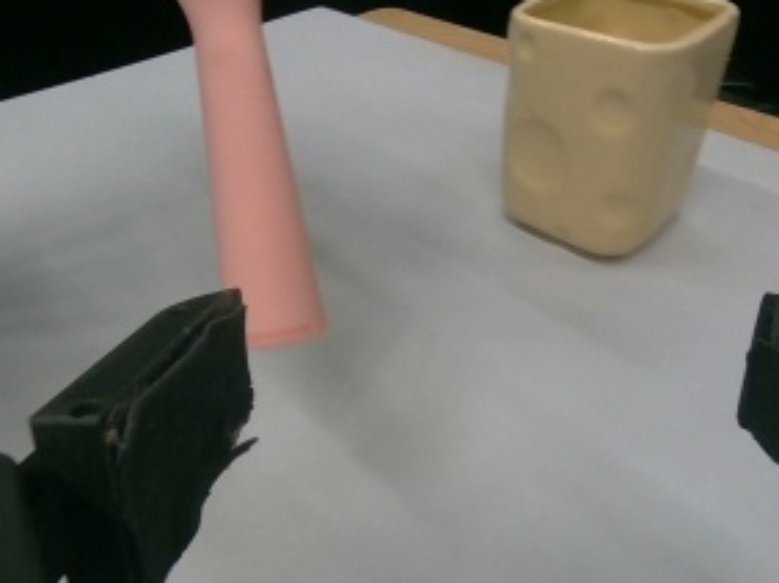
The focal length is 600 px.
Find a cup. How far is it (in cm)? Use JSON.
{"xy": [617, 42], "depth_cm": 23.6}
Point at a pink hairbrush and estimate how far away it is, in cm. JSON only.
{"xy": [243, 141], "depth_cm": 16.4}
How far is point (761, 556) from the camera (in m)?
0.193
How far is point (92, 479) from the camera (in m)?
0.061
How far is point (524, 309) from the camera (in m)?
0.284
